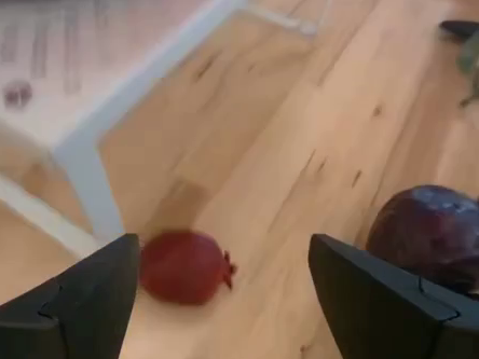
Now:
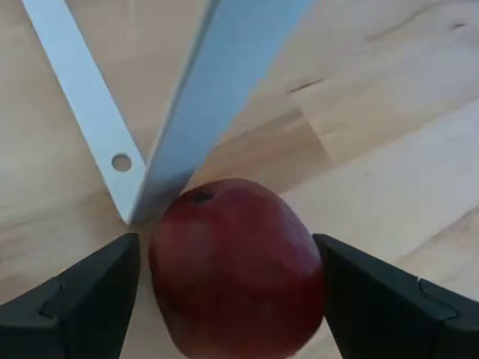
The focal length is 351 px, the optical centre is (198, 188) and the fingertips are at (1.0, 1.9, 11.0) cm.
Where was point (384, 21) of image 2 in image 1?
[206, 93]
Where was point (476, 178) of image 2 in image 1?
[298, 150]
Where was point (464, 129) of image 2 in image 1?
[279, 128]
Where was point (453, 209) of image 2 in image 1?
[291, 176]
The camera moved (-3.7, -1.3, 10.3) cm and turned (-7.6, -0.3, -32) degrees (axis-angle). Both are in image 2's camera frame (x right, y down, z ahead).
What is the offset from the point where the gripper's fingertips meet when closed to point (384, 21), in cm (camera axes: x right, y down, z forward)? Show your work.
In image 1: (206, 93)
Lens distortion: small
With the camera's turn undone = (206, 93) rotated by (7.6, 0.3, 32) degrees = (272, 64)
Disparity in x = 272 - 384 = -112 px
Pixels from centre = 272 - 198 = 74 px
Depth = (focal length * move right - pixels from centre * move ahead) / disparity = (351 * (-3.7) - 74 * 10.3) / (-112) = (-1298.7 - 762.2) / (-112) = -2060.9 / (-112) = 18.4 cm
Right of the camera: about 9.9 cm
Down from the camera: about -8.9 cm
Offset = (right, down, depth) - fingertips = (9.9, -8.9, 18.4) - (1.0, 1.9, 11.0) = (8.9, -10.8, 7.4) cm
Between the fingers? no
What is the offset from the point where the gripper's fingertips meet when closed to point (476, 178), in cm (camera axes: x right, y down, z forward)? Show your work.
In image 1: (298, 150)
Lens distortion: small
With the camera's turn undone = (298, 150) rotated by (7.6, 0.3, 32) degrees = (319, 165)
Disparity in x = 319 - 476 = -157 px
Pixels from centre = 319 - 198 = 121 px
Depth = (focal length * move right - pixels from centre * move ahead) / disparity = (351 * (-3.7) - 121 * 10.3) / (-157) = (-1298.7 - 1246.3) / (-157) = -2545 / (-157) = 16.2 cm
Right of the camera: about 13.0 cm
Down from the camera: about -0.5 cm
Offset = (right, down, depth) - fingertips = (13.0, -0.5, 16.2) - (1.0, 1.9, 11.0) = (12.0, -2.4, 5.2) cm
Between the fingers? no
